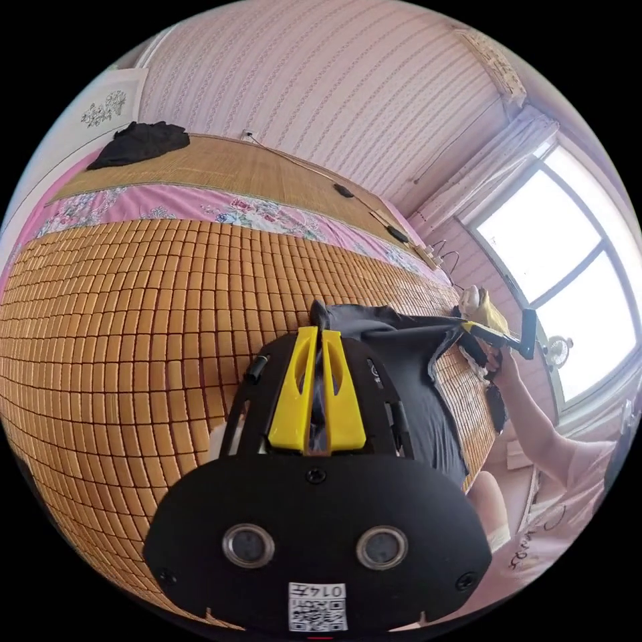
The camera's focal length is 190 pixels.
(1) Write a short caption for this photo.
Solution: Grippers handling dark fabric on a bed
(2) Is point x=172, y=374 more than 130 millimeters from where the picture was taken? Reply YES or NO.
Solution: YES
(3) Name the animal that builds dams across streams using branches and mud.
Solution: The beaver
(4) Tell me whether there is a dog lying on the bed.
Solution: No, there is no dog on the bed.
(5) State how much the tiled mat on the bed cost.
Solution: I can't tell from the photo what the mat cost.
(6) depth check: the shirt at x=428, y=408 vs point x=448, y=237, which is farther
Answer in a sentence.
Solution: My answer is point x=448, y=237.
